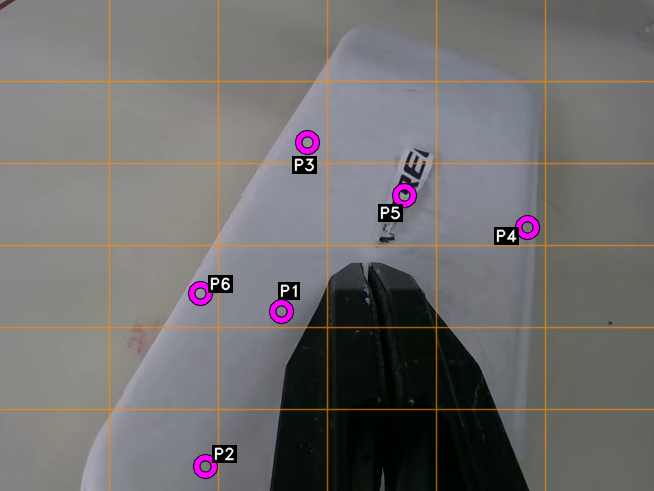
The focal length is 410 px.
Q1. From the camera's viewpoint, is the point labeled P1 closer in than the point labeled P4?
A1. Yep

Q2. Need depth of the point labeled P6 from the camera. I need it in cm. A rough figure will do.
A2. 10

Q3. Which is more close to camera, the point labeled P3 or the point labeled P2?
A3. point labeled P2

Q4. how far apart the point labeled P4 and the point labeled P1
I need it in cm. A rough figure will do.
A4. 8

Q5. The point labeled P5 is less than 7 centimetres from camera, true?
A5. Nope

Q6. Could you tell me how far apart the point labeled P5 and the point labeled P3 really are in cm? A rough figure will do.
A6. 4

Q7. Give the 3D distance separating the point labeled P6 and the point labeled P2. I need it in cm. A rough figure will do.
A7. 4

